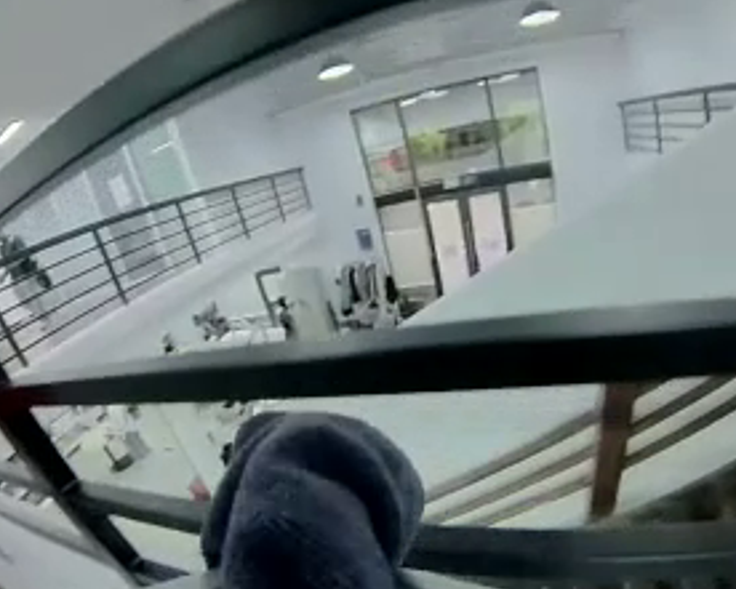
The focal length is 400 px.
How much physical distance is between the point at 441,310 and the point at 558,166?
21.530ft

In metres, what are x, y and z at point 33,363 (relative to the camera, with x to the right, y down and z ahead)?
(-2.701, 0.466, 2.593)

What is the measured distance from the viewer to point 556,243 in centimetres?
157.4

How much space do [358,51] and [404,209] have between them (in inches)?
122.52

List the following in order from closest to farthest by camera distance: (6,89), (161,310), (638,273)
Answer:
(638,273) < (6,89) < (161,310)

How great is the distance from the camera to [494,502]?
2.06 metres

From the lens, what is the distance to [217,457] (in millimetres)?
4351

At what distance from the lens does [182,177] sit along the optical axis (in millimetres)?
5197

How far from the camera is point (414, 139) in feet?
25.14

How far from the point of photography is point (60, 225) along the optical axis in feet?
19.82

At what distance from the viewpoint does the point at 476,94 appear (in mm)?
7098

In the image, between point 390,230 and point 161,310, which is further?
point 390,230

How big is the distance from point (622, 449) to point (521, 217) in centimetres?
663.3

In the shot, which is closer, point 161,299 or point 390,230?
point 161,299

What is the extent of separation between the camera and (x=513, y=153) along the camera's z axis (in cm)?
730.5

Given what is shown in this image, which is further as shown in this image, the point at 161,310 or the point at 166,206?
the point at 166,206

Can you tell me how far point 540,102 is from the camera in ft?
22.45

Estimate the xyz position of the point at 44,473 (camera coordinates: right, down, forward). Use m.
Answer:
(-0.432, 0.225, 0.401)

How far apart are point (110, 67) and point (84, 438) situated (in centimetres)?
608.3

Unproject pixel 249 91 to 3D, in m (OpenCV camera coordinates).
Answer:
(-1.980, -3.595, 6.679)

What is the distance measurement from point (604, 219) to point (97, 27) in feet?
15.66

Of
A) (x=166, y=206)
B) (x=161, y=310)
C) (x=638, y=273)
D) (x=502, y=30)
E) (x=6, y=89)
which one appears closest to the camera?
(x=638, y=273)

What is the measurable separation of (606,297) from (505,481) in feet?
3.64
